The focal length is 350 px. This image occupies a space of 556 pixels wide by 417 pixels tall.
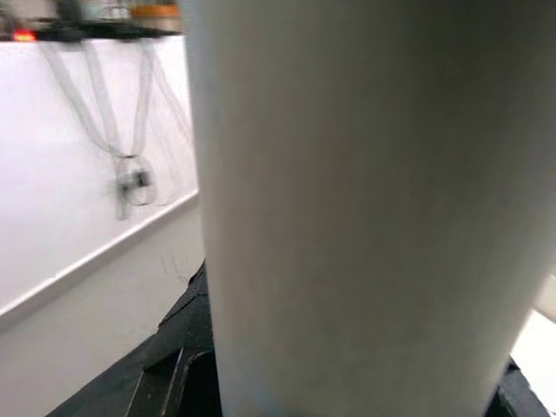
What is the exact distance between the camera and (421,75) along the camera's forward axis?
0.123ft

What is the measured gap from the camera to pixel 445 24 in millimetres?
36

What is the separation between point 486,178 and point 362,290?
0.021 meters

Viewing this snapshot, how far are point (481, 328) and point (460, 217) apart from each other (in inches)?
0.83

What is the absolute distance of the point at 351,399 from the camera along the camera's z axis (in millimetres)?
57

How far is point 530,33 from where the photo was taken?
1.43 inches

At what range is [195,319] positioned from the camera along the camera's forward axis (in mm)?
71

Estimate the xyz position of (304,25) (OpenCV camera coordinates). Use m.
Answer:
(0.003, -0.020, 0.038)

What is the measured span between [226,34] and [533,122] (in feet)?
0.123

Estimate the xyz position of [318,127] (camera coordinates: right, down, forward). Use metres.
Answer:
(0.005, -0.009, 0.041)

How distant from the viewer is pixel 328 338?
52mm

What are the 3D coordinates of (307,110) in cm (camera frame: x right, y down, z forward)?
(0.3, -1.1, 4.1)

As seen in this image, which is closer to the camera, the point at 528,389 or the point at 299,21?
the point at 299,21

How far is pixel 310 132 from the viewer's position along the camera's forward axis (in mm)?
41

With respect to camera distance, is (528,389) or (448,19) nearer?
(448,19)

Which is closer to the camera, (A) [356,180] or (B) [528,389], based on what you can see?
(A) [356,180]

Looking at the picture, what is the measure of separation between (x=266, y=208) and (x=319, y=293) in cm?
1.4

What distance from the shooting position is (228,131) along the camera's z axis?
0.150 ft

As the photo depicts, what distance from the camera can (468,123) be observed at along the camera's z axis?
0.039m

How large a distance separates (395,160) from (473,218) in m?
0.013
